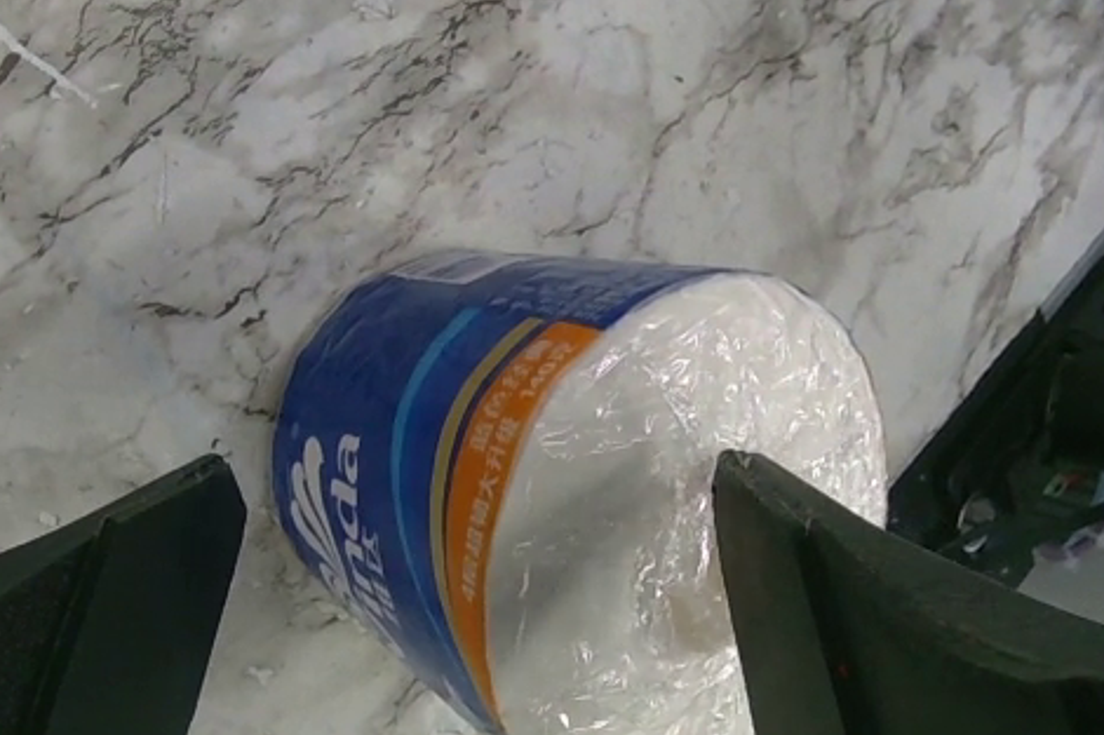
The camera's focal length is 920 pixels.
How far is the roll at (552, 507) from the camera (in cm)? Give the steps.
Real size ≈ 8.7 cm
Endpoints: (449, 698), (682, 269)
Apparent size = √((682 − 449)² + (698 − 269)²) = 488 px
Distance from the camera = focal length × real size / apparent size = 920 × 8.7 / 488 = 16.4 cm
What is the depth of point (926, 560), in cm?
9.7
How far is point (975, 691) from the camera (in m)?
0.065
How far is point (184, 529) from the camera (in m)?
0.123
